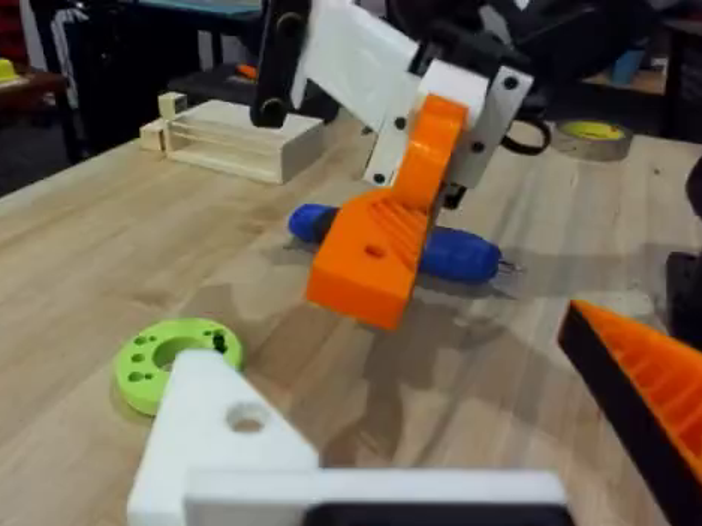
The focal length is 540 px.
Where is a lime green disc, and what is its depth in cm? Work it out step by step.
Pixel: (147, 354)
Edges: (120, 387), (228, 329)
Size in pixels = sqrt((228 - 120)**2 + (387 - 329)**2) = 123 px
Actual size ~ 8.7 cm
Depth = focal length * actual size / size in pixels = 540 * 8.7 / 123 = 38.2 cm
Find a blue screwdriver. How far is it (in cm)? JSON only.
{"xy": [460, 257], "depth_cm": 47.8}
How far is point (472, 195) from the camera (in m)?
0.660
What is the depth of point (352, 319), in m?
0.458
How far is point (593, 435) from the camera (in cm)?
36.0
